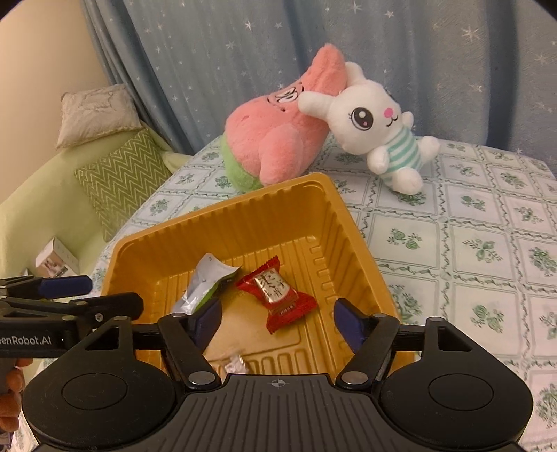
Estimate how far pixel x=351, y=430 lies from pixel x=275, y=383 in the physical scene. Round it. -> 1 inch
i need the depth for pixel x=221, y=363
Round it. -> 9 inches
I'm checking: pixel x=353, y=64 further than 5 inches from the camera? Write 1 for yes and 0 for no. -> 1
closest to cam between pixel x=444, y=275 and pixel x=351, y=430? -> Pixel x=351, y=430
What's nearer the camera in this picture, pixel x=186, y=137 or pixel x=275, y=383? -> Pixel x=275, y=383
Straight-line distance, pixel x=221, y=363 to pixel x=370, y=203? Round it. -> 10 inches
Pixel x=186, y=137 to pixel x=444, y=275, how far? Round it. -> 50 inches
Along the viewing direction, how far away is pixel x=370, y=203? Round it. -> 13 inches
